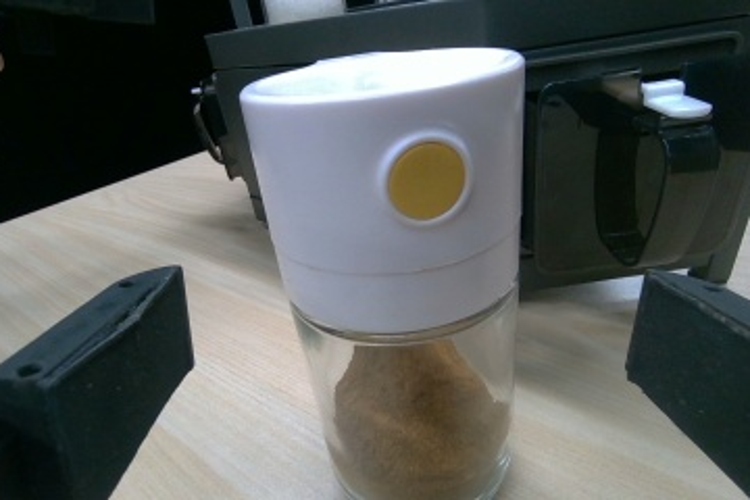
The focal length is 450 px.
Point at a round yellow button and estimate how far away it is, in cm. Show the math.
Pixel: (428, 180)
Edge pixels: (388, 181), (465, 181)
Size in pixels = 465 - 388 = 77 px
Real size: about 1.4 cm
Depth = focal length * real size / size in pixels = 450 * 1.4 / 77 = 8.2 cm
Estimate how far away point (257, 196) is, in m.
0.329
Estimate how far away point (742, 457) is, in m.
0.069
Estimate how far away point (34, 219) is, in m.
0.446
